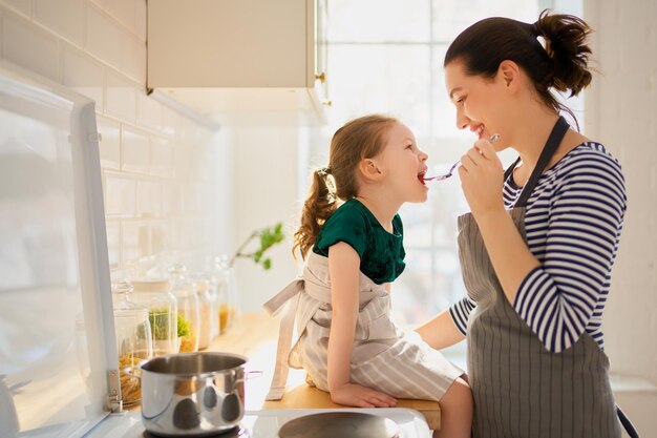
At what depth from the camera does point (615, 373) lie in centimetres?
251

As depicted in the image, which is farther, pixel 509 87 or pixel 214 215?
pixel 214 215

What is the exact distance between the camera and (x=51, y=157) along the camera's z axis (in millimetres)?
1039

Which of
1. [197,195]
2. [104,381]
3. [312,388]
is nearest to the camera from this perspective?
[104,381]

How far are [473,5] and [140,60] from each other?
64.3 inches

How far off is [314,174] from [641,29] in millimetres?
1581

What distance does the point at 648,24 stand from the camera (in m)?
2.41

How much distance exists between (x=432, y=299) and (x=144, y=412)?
6.30 feet

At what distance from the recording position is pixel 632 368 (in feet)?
8.13

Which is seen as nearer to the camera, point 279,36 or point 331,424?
point 331,424

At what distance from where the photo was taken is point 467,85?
1274 millimetres

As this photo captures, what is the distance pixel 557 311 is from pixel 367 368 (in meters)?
0.41

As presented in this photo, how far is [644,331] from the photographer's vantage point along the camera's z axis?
245 cm

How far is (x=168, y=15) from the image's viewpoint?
5.31ft

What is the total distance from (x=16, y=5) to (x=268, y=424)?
2.47ft

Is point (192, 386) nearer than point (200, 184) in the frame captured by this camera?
Yes

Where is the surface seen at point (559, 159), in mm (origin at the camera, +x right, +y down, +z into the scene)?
(409, -106, 1179)

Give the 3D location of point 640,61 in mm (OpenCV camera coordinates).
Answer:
(1136, -573, 2428)

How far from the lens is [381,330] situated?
1.34 m

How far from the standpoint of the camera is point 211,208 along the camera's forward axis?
2.39 m

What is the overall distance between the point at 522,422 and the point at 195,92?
3.55ft

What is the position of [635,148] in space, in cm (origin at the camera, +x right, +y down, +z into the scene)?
(111, -25, 242)

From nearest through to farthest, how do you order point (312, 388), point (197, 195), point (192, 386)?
point (192, 386) < point (312, 388) < point (197, 195)
